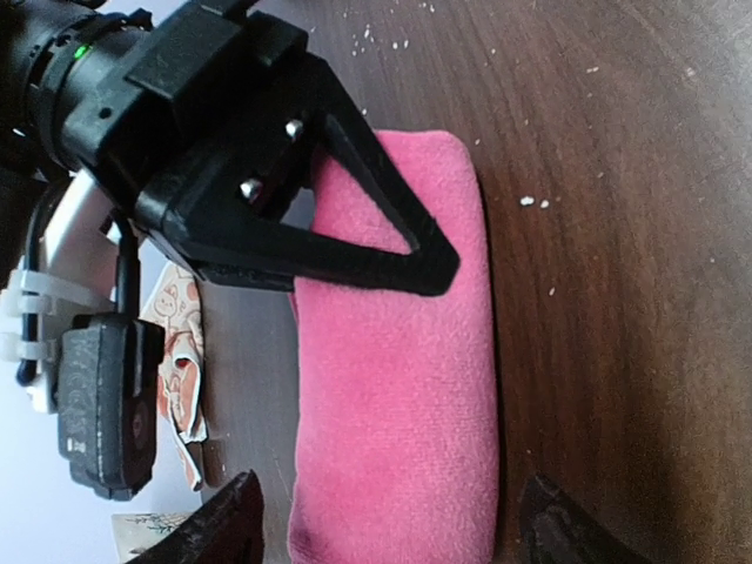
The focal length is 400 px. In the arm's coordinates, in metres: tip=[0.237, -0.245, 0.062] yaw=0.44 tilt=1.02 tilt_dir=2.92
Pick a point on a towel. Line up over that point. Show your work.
Towel: pixel (397, 463)
Spot straight below the gripper: (413, 491)
Error right in the picture ≈ -0.004 m
Error up in the picture ≈ 0.008 m
Picture right, in the arm's axes = (cos(yaw), sin(yaw)) = (cos(0.44), sin(0.44)) = (0.905, 0.426)
Picture up, in the arm's axes = (-sin(yaw), cos(yaw)) = (-0.426, 0.905)
Move = error right × picture right + error up × picture up = -0.004 × (0.905, 0.426) + 0.008 × (-0.426, 0.905) = (-0.007, 0.006) m
Target = tip + move = (0.237, -0.245) + (-0.007, 0.006) = (0.230, -0.239) m
Distance to move = √((-0.007)² + 0.006²) = 0.009 m
Lined up to begin with (within 0.02 m)? 0.009 < 0.02, so yes
